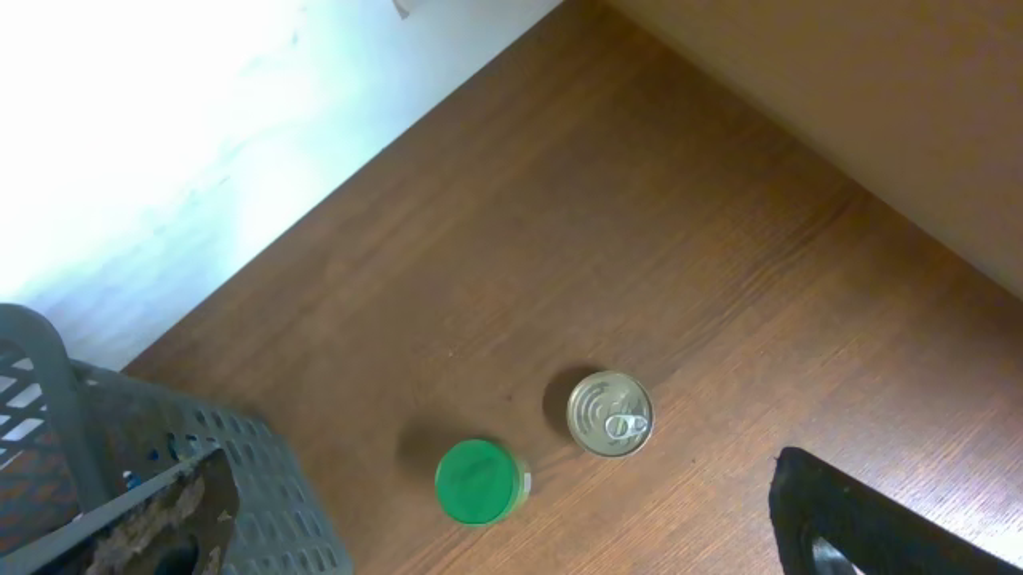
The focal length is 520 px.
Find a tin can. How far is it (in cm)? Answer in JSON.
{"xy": [608, 414], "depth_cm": 45.7}
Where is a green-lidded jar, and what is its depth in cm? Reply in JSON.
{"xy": [481, 483], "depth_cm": 41.2}
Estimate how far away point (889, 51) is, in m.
0.386
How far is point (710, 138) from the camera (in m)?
0.553
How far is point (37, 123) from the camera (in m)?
0.394
